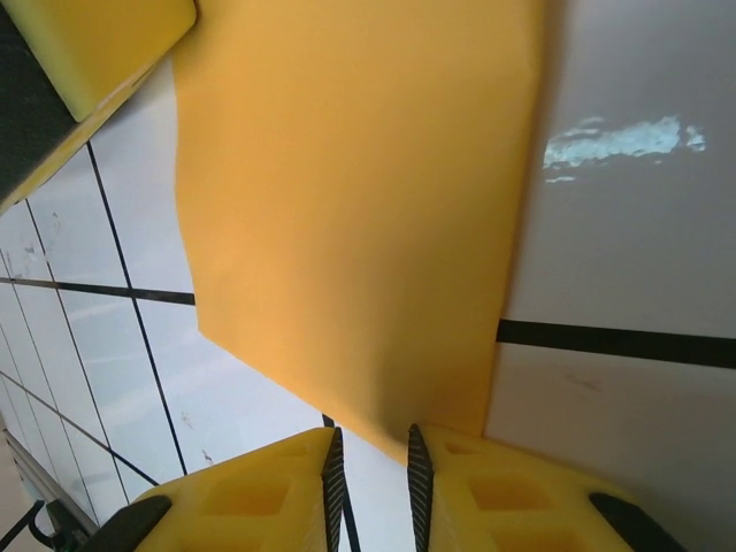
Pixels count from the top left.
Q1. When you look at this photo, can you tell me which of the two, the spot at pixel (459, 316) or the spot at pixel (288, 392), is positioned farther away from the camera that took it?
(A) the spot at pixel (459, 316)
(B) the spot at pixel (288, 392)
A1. B

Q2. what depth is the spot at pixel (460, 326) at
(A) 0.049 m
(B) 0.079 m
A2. B

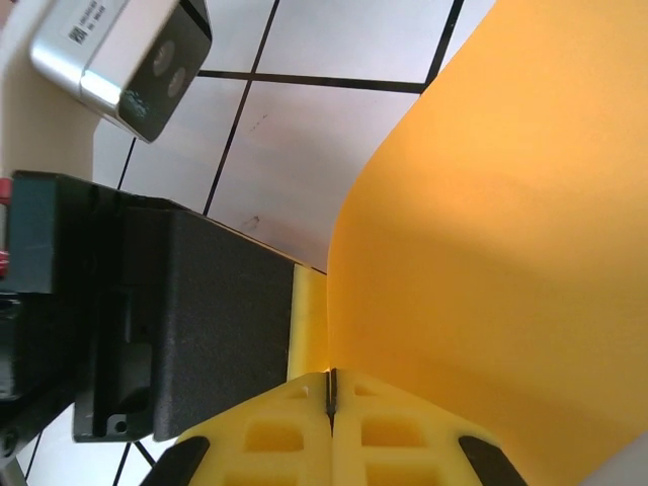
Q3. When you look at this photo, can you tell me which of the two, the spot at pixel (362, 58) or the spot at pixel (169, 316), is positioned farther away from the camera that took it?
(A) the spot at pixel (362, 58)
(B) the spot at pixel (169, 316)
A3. A

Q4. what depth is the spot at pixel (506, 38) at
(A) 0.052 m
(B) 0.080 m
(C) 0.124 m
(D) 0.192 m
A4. C

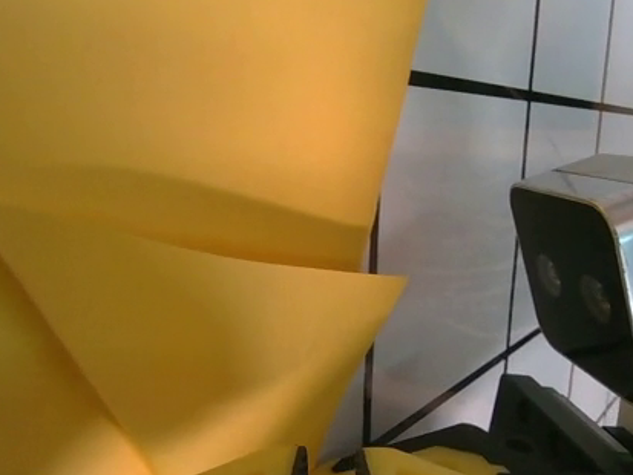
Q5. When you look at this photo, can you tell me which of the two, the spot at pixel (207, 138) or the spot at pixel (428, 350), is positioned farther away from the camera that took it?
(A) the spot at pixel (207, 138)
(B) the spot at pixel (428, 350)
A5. B

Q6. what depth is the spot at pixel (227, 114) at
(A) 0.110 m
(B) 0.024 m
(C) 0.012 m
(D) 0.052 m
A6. A

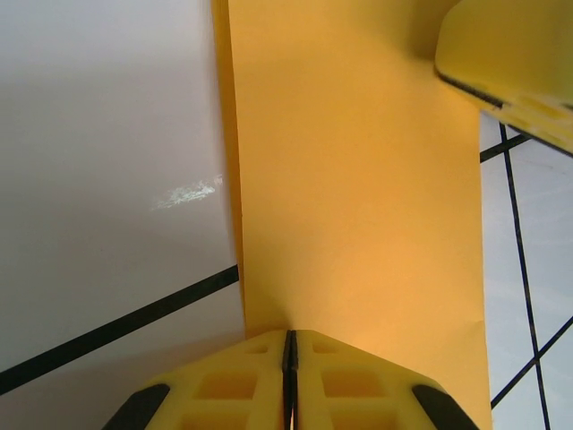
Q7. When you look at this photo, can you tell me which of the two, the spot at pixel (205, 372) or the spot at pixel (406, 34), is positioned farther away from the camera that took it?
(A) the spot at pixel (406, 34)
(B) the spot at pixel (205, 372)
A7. A

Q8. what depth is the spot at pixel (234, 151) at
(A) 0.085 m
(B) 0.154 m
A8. A

